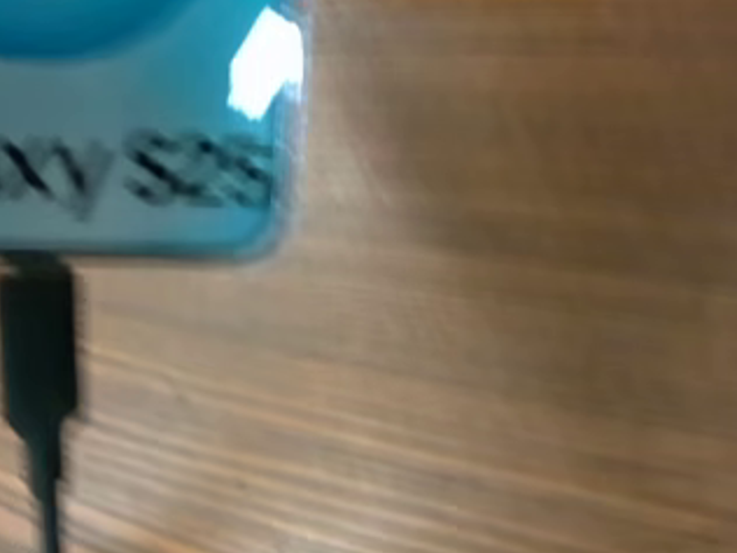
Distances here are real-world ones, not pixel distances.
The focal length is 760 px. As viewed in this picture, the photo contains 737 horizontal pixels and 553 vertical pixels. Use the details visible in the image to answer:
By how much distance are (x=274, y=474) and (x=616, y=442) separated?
0.128 m

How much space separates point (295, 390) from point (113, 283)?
93 mm

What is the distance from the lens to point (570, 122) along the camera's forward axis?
0.789 feet

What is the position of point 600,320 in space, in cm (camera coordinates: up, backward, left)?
(-1.4, -24.3, -7.2)

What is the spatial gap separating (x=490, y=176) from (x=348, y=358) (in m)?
0.081

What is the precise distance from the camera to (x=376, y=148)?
10.37 inches

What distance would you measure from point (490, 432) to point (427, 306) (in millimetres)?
48

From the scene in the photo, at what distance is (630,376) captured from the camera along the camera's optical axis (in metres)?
0.241

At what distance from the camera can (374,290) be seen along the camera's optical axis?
0.269 metres

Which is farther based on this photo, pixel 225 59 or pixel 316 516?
pixel 316 516

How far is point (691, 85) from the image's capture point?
0.228 meters

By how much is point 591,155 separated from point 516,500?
116mm

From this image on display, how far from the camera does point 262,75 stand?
3.80 inches

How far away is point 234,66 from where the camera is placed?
96 mm

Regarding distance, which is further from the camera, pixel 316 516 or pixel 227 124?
pixel 316 516

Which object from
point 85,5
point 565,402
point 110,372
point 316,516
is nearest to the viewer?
point 85,5

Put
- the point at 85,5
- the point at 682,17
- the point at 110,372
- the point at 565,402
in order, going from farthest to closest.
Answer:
1. the point at 110,372
2. the point at 565,402
3. the point at 682,17
4. the point at 85,5

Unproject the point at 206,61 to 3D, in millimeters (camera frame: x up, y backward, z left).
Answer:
(27, -95, 20)

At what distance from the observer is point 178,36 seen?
0.093 m

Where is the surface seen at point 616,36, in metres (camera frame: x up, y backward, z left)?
(0.070, -0.233, -0.072)

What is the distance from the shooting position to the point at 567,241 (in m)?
0.244

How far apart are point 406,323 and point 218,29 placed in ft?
0.593

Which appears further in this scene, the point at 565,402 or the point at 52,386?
the point at 565,402
